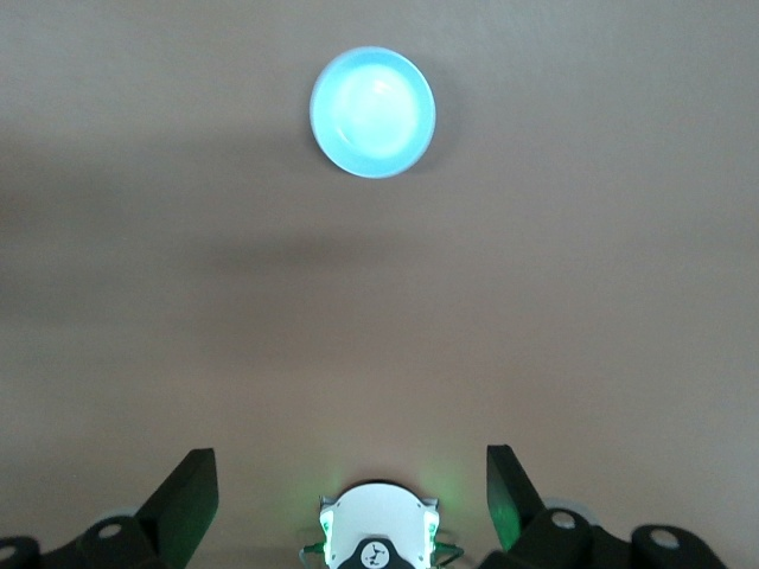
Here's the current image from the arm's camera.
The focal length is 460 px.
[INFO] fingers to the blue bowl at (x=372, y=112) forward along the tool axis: 13.4 inches.
